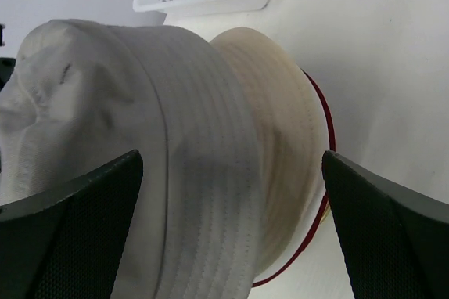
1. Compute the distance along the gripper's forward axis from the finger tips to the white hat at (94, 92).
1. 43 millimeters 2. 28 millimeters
2
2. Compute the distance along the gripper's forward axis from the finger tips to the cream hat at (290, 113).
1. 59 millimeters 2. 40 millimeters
1
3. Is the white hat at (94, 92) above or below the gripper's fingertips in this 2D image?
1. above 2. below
1
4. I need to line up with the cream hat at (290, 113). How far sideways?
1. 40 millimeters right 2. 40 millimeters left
1
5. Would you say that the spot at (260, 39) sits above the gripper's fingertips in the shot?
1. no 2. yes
2
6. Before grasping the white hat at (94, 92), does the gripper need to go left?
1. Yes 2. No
1
